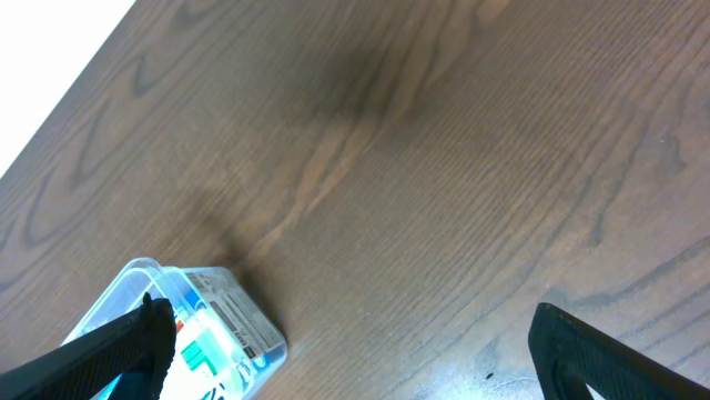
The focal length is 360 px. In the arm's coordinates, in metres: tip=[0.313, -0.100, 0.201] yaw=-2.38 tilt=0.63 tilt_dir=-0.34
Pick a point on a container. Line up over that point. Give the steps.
Container: at (230, 345)
Where the gripper would land: (433, 272)
Offset right in the picture ≈ -0.146 m
Offset up in the picture ≈ -0.054 m
Picture right, in the arm's axes = (cos(yaw), sin(yaw)) = (cos(-2.38), sin(-2.38)) = (-0.724, -0.690)
Picture up, in the arm's axes = (-sin(yaw), cos(yaw)) = (0.690, -0.724)
Move = offset right × picture right + offset up × picture up = -0.146 × (-0.724, -0.690) + (-0.054) × (0.690, -0.724) = (0.068, 0.140) m
New position = tip + move = (0.313, -0.100) + (0.068, 0.140) = (0.381, 0.040) m
Length of the move = √(0.068² + 0.140²) = 0.156 m
Lined up already (within 0.02 m)? 0.156 ≥ 0.02, so no
